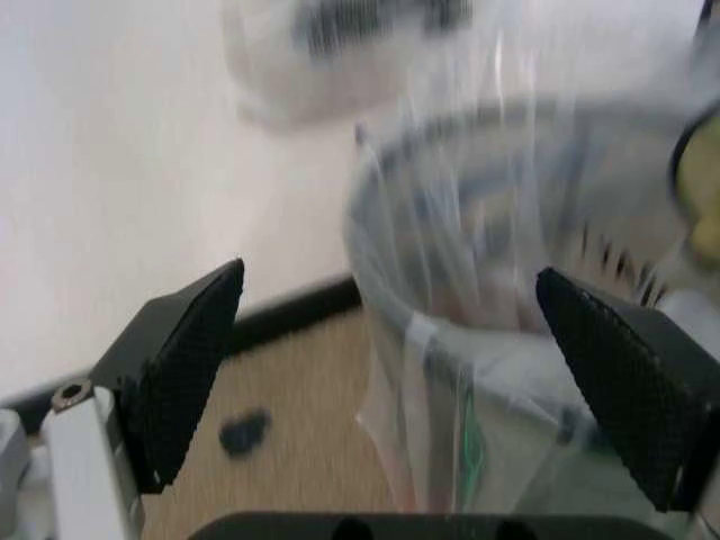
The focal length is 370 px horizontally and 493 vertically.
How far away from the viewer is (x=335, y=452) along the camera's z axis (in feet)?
1.37

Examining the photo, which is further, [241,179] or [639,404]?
[241,179]

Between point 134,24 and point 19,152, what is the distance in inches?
5.75

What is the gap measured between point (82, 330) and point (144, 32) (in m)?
0.28

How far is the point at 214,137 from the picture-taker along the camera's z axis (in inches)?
15.60

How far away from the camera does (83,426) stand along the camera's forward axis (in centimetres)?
6.6

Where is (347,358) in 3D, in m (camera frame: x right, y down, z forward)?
(-0.016, 0.088, 0.504)

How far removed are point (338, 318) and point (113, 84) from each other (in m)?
0.34

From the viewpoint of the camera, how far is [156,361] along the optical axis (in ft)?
0.26

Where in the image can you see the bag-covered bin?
[506,259]

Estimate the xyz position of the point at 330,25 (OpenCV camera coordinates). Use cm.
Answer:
(-3.0, -19.1, 37.3)

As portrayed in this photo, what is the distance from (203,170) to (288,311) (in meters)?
0.18

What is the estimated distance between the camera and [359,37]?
15.38 inches

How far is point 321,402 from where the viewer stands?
462mm

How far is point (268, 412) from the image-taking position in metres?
0.46

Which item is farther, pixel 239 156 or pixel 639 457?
pixel 239 156

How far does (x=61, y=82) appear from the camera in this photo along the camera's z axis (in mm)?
335
